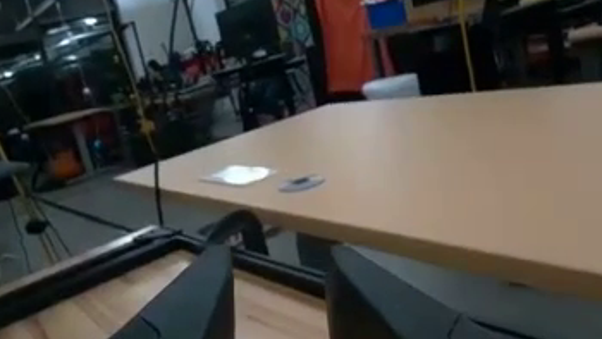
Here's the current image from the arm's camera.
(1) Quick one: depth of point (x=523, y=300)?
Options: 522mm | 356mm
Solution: 522mm
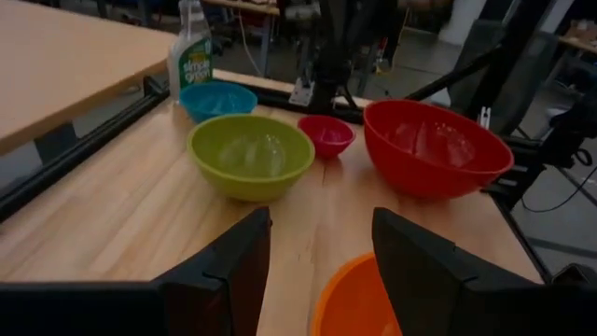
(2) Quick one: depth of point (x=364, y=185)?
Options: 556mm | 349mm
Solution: 556mm
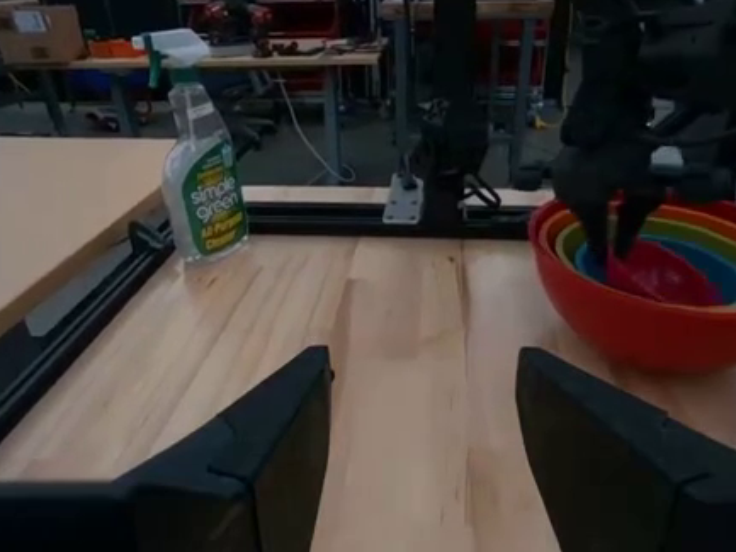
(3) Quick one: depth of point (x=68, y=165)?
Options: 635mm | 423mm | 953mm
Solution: 953mm
